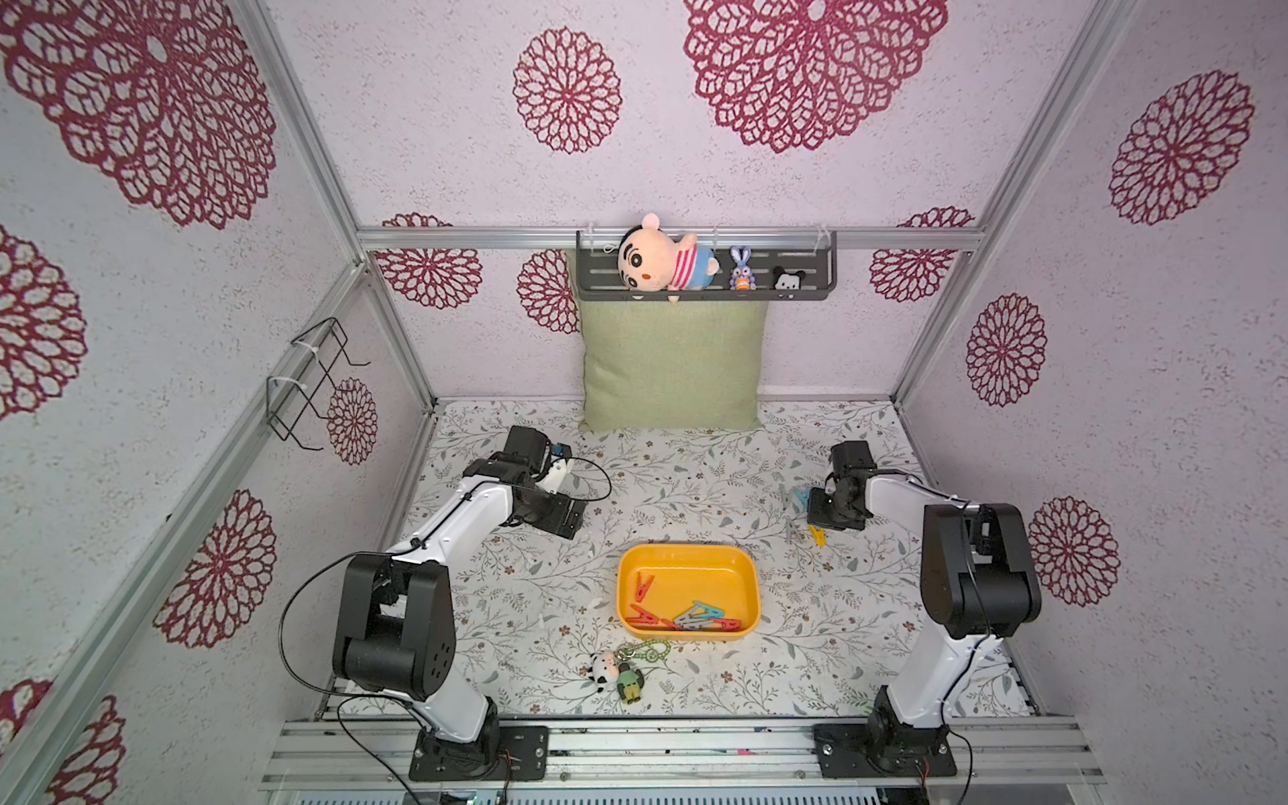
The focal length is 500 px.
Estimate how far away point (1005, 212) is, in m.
0.898
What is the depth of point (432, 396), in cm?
125.8
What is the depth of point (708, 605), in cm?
90.0
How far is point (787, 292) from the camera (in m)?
0.936
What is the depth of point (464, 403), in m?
1.239
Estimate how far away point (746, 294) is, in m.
0.931
